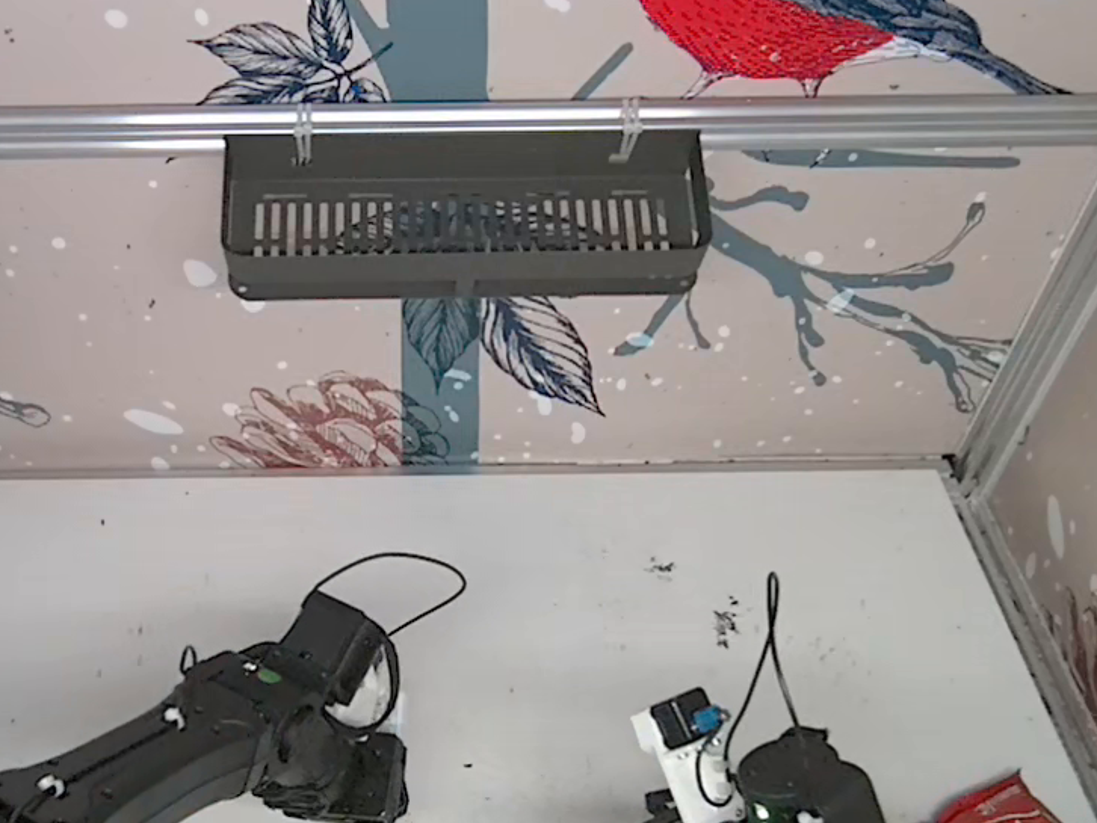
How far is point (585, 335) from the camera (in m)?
1.175
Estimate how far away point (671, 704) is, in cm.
70.6
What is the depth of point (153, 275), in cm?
111.0
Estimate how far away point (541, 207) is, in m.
1.106
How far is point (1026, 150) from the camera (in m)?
0.996
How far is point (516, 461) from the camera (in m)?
1.284
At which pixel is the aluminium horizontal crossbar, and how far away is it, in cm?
(611, 126), 94.4 cm
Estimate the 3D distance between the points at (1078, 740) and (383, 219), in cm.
85.2
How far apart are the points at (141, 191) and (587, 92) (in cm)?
42.2
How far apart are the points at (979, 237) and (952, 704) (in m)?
0.451
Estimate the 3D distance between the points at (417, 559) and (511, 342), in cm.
46.8
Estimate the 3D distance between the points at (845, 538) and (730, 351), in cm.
23.9
